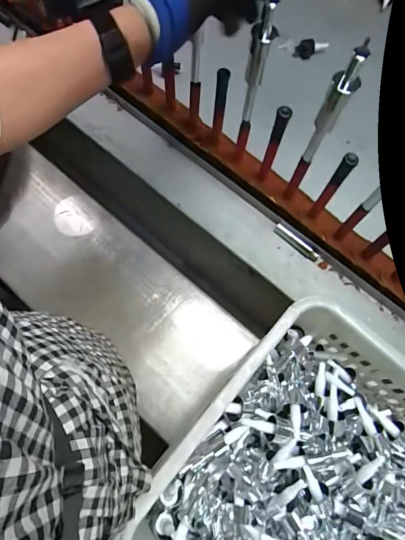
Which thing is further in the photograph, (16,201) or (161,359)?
(16,201)

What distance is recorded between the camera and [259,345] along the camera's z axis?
41.3cm

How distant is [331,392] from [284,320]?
115 mm

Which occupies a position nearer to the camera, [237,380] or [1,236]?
[237,380]

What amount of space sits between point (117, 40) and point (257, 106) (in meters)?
0.57

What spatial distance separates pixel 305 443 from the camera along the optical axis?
428 millimetres

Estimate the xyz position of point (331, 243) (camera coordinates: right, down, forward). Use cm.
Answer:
(20.5, -4.2, 56.4)

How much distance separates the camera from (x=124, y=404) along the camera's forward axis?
378 millimetres

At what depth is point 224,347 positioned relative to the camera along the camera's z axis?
26.79 inches

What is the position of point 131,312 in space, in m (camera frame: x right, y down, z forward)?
(-0.139, 0.084, 0.698)

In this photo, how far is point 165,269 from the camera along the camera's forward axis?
73.2cm

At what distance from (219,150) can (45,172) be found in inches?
17.02

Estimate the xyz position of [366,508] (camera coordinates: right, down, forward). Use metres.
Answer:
(0.186, 0.270, 0.402)

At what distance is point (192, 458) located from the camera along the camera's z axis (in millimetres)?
427

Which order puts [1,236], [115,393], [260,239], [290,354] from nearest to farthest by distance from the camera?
[115,393], [290,354], [260,239], [1,236]

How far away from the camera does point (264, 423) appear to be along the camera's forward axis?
16.86 inches

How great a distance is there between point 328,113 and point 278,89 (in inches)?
18.18

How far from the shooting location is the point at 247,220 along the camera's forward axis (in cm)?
57.5

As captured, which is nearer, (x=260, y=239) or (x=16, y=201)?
(x=260, y=239)

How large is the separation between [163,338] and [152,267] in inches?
5.83

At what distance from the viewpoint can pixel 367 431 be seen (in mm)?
428

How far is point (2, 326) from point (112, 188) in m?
0.55

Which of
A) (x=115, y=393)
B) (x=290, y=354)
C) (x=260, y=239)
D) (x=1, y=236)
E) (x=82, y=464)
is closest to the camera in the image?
(x=82, y=464)
